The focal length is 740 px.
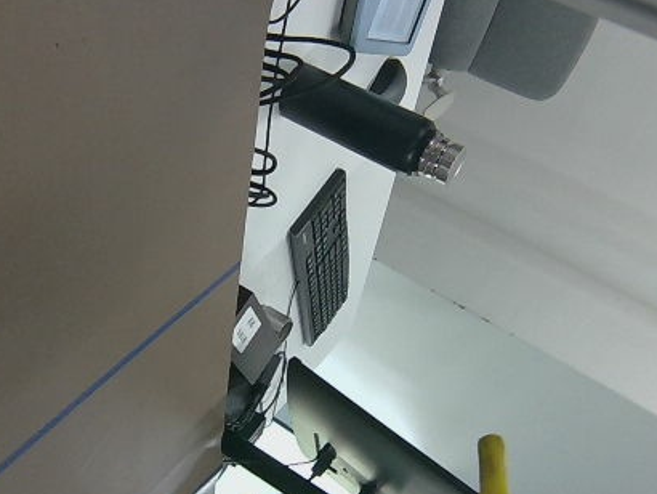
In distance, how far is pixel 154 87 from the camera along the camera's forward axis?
0.51 meters

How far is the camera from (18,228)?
1.501 ft

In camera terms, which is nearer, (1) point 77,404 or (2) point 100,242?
(2) point 100,242

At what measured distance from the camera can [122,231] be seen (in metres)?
0.56

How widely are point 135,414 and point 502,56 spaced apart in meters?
1.64

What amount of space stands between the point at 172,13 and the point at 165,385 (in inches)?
16.11

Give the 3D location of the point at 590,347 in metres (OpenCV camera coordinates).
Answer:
(0.806, 0.310, 2.328)

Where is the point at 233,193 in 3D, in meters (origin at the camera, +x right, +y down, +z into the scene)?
(-0.088, -0.050, 0.689)

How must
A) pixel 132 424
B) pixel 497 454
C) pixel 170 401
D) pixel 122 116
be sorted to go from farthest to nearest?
pixel 170 401 → pixel 132 424 → pixel 122 116 → pixel 497 454

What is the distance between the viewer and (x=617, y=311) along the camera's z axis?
2431 millimetres

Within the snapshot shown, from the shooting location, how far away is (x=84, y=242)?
52.5 centimetres

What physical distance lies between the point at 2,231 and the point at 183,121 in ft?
0.56

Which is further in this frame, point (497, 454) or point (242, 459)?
point (242, 459)

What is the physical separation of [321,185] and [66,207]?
2.336 feet

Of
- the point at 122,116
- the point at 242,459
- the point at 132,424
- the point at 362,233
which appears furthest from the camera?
the point at 362,233

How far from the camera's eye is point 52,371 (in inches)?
22.30

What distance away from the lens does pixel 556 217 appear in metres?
2.65

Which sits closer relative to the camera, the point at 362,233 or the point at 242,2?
the point at 242,2

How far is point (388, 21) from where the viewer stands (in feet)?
3.36

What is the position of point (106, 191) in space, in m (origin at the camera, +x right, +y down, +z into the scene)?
(-0.156, -0.039, 0.519)

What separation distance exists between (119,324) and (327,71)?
19.51 inches

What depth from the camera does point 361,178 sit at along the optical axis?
1339 mm
